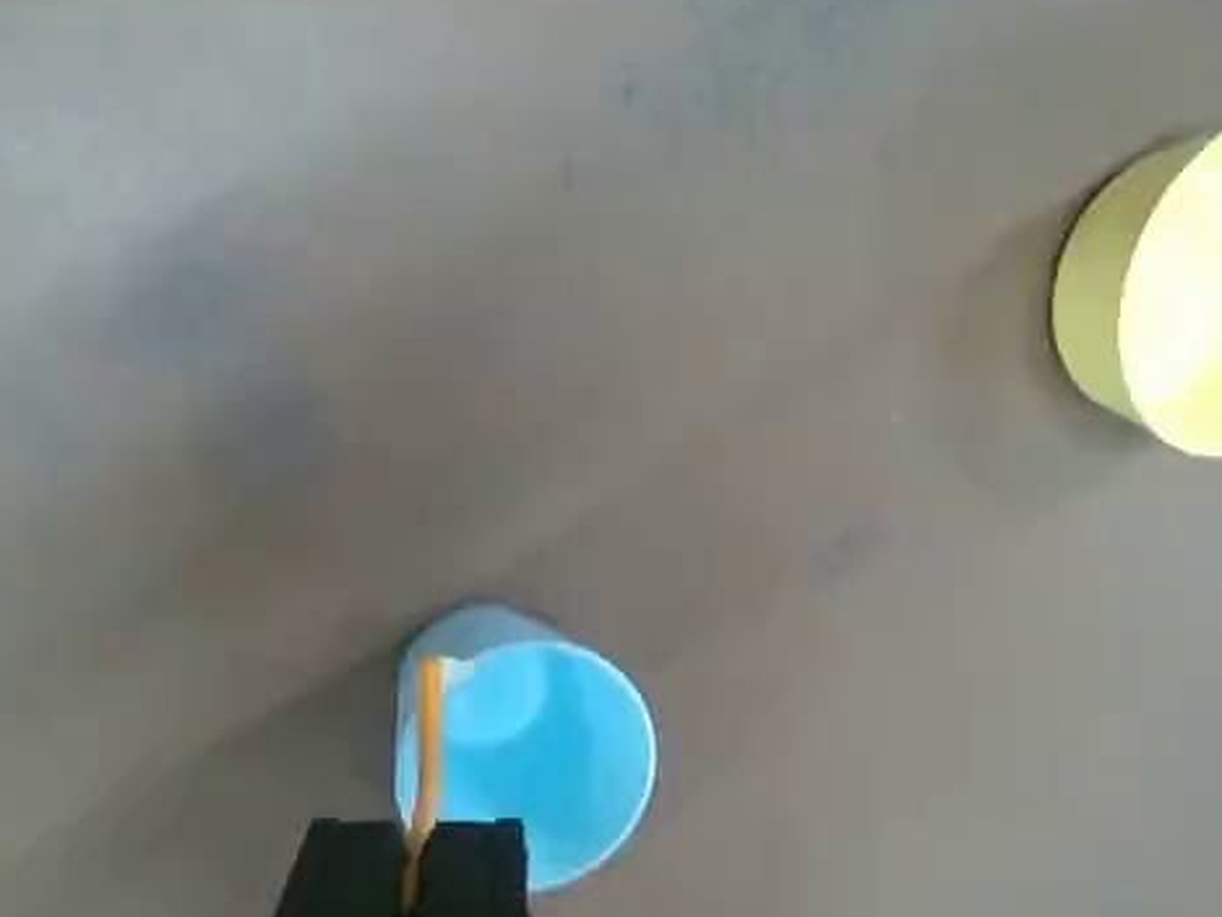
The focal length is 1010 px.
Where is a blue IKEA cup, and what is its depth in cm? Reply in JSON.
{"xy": [527, 743], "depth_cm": 36.5}
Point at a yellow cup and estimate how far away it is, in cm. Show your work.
Position in the image: (1192, 282)
Endpoints: (1177, 141), (1177, 446)
Span in pixels = 446 − 141 = 305 px
Physical span ≈ 10.7 cm
Distance = focal length × physical span / span in pixels = 1010 × 10.7 / 305 = 35.4 cm
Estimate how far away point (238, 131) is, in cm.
29.4
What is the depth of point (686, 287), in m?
0.343
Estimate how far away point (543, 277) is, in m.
0.329
